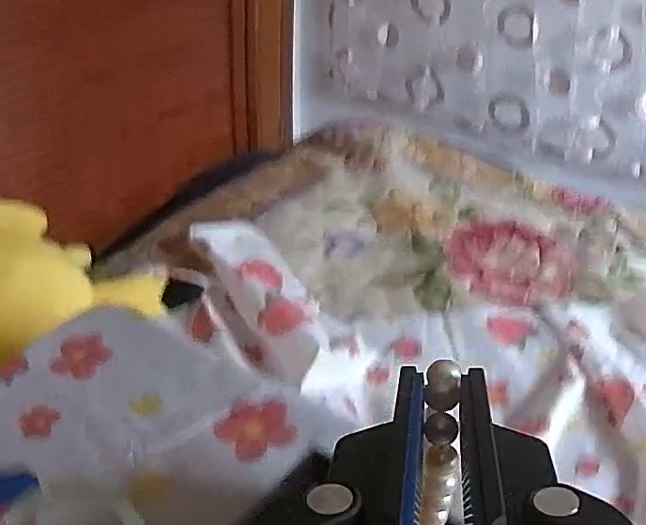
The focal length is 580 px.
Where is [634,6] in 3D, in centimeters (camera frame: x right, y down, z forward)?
(96.3, -83.1, 152.2)

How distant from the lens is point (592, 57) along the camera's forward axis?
168.4 cm

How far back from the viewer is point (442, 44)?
1.958 metres

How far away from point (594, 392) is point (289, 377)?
0.412 metres

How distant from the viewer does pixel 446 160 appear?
1336mm

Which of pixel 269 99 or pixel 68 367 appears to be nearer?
pixel 68 367

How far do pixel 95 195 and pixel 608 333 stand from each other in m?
0.946

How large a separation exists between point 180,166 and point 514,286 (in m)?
0.745

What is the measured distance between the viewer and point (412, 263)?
101.7cm

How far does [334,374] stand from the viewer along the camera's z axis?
730 millimetres

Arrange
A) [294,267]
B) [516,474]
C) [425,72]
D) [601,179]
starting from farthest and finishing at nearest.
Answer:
[425,72] → [601,179] → [294,267] → [516,474]

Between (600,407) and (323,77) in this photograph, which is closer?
(600,407)

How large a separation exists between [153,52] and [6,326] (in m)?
0.627

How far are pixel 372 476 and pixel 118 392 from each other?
37.2 cm

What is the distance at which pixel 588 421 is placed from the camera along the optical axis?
2.248 feet

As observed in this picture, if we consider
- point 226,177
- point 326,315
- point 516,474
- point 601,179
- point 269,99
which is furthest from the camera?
point 269,99

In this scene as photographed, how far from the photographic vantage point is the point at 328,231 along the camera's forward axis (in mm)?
1085

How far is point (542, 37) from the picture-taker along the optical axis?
1748 mm

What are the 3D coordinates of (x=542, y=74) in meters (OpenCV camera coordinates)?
(0.736, -0.650, 1.810)

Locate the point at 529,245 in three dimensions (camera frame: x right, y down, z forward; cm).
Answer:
(39.9, -3.2, 107.6)

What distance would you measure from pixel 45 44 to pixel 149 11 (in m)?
0.244

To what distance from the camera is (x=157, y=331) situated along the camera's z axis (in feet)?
1.564
